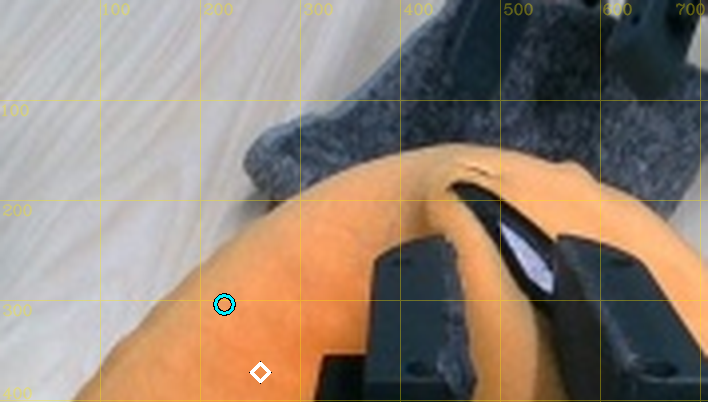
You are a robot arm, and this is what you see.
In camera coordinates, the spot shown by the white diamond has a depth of ten centimetres.
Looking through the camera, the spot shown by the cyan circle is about ten centimetres away.
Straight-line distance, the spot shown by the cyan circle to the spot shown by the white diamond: one centimetre.
